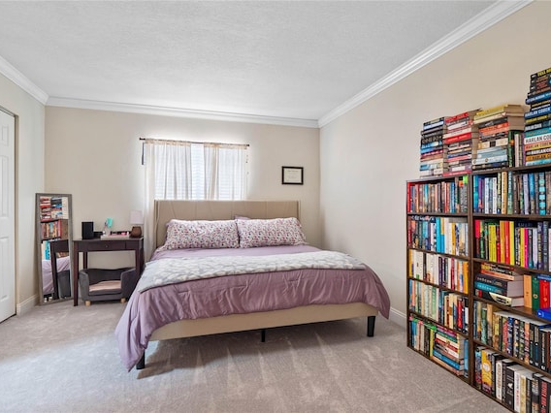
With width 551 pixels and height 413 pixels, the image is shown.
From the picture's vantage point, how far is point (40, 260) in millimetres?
4087

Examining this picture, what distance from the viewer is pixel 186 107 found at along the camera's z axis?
15.1 feet

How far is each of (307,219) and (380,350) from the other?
2.77m

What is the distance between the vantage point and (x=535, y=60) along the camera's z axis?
80.4 inches

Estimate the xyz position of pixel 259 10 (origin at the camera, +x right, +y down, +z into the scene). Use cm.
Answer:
(-11, -138, 231)

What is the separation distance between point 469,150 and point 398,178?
1126 mm

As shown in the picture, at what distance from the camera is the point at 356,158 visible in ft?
13.6

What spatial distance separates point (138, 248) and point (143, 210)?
64cm

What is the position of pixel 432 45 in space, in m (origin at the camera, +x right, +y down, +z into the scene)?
(1.35, -1.39, 2.80)

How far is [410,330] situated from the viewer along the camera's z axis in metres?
2.75

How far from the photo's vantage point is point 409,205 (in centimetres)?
276

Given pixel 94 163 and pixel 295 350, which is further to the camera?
pixel 94 163

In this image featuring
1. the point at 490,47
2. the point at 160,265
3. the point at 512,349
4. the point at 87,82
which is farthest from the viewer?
the point at 87,82

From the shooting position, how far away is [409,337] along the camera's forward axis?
2.76 meters

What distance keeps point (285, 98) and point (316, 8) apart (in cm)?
192

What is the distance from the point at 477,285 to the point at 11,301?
442 centimetres

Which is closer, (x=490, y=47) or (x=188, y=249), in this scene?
(x=490, y=47)

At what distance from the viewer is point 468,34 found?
8.26 ft

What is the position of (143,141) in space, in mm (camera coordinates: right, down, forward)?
(-1847, -916, 4640)

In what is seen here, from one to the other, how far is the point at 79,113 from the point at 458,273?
15.6ft

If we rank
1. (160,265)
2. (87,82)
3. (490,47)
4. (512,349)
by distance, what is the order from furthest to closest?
(87,82), (160,265), (490,47), (512,349)

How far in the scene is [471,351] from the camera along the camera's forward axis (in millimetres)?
2154

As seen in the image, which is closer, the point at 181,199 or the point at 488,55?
the point at 488,55
